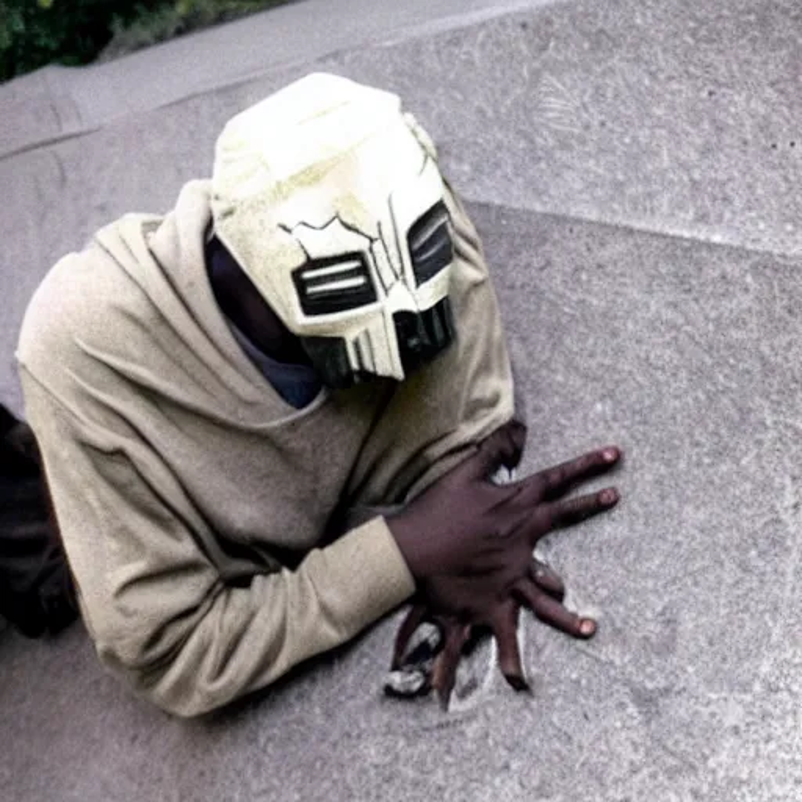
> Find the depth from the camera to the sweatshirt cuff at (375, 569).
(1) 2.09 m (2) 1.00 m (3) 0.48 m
(1) 2.09 m
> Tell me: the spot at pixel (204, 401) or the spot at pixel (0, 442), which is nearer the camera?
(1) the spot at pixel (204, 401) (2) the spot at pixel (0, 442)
(1) the spot at pixel (204, 401)
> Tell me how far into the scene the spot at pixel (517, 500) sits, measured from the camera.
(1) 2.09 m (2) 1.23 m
(1) 2.09 m
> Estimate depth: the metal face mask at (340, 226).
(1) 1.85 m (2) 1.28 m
(1) 1.85 m
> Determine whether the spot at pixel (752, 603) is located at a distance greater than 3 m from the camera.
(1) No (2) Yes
(1) No
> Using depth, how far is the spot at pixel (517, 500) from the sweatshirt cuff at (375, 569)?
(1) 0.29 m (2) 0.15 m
(2) 0.15 m
